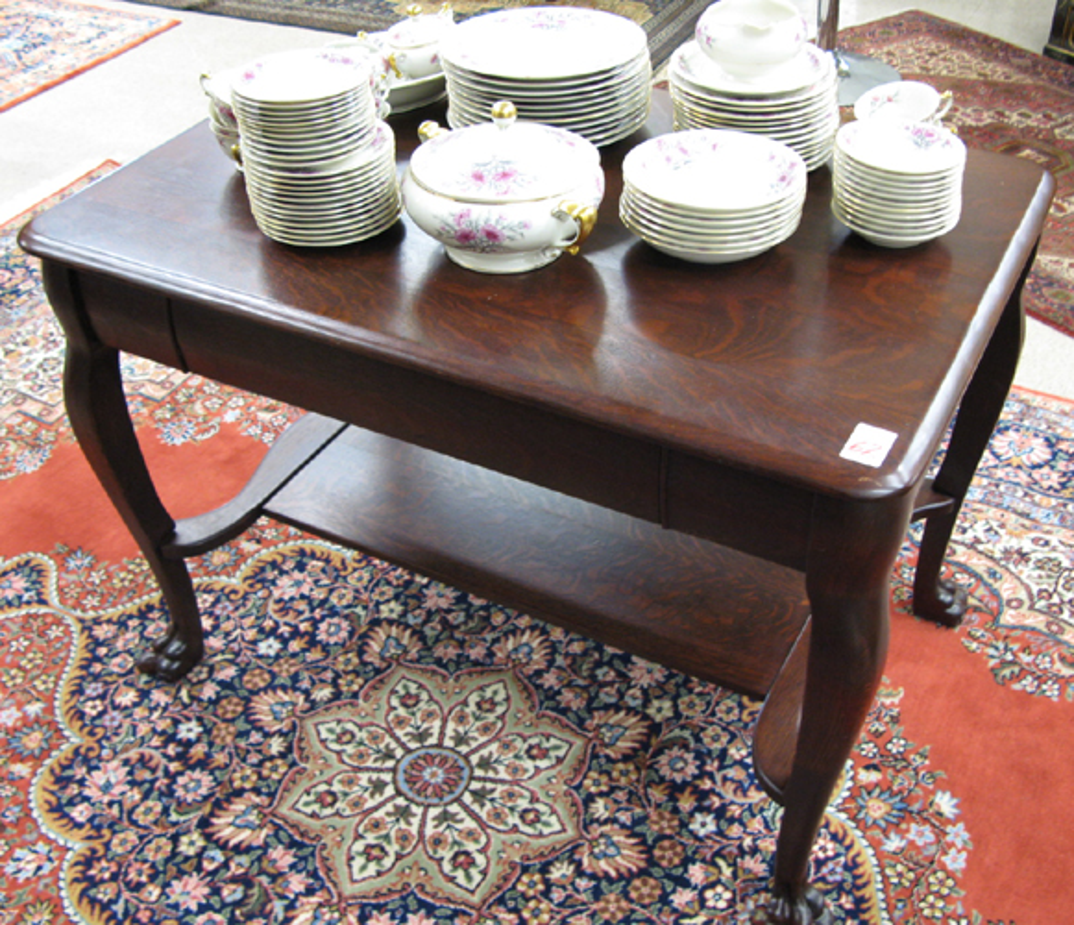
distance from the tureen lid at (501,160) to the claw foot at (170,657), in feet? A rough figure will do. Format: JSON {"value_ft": 3}
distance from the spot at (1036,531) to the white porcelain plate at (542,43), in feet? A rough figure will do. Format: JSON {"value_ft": 3}
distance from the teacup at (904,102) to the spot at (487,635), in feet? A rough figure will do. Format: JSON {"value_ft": 3}
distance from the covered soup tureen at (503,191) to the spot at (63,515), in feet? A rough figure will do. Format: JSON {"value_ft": 4}
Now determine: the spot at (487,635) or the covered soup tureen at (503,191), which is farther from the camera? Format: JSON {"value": "spot at (487,635)"}
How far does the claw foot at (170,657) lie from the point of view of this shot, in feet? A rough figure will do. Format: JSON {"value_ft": 7}
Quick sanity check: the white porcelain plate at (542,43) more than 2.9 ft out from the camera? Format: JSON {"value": true}
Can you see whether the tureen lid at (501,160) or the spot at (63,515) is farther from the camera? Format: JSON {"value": "spot at (63,515)"}
